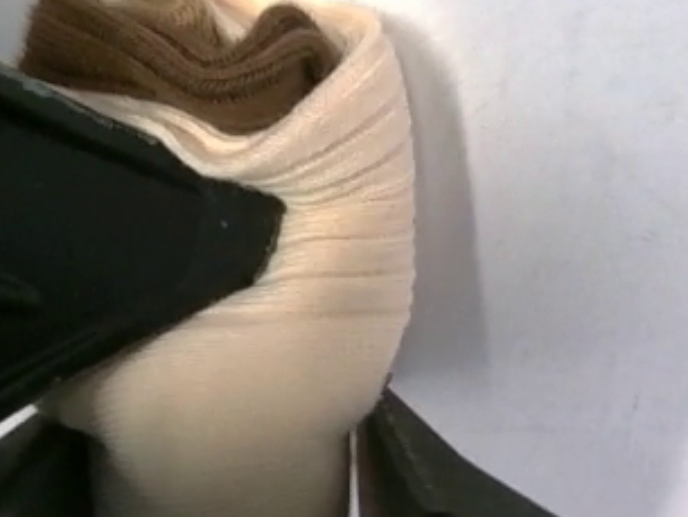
The depth of the cream sock near (x=265, y=319) is 4 inches.
Straight-line distance, the point at (x=677, y=407) to the cream sock near (x=265, y=319): 3 inches.
In the real scene, the point at (x=569, y=502) and the point at (x=265, y=1) are separated by 4 inches, point to point.
Of the pair the point at (x=677, y=407) and the point at (x=454, y=482), the one farther out is the point at (x=677, y=407).
The depth of the point at (x=569, y=502) is 6 inches.
